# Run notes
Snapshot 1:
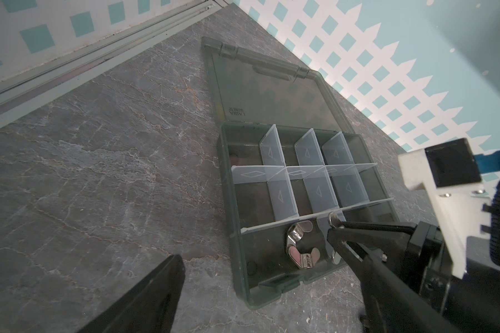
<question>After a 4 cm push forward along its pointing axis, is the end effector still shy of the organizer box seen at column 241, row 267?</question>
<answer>Yes.</answer>
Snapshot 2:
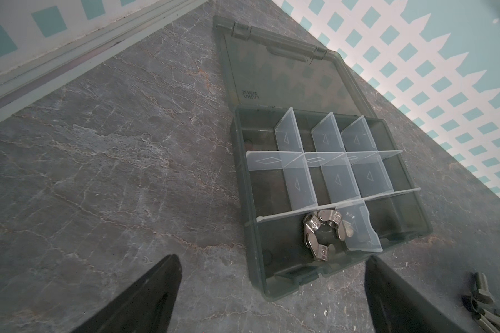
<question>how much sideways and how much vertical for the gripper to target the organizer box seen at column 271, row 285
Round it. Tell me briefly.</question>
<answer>Slide 0 cm to the right and 10 cm down.</answer>
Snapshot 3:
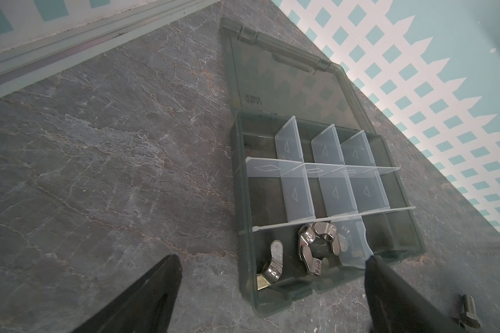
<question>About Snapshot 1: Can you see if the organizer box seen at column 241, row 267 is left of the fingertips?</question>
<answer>Yes.</answer>
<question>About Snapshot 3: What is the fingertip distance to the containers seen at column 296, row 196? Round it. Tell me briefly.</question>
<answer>roughly 14 cm</answer>
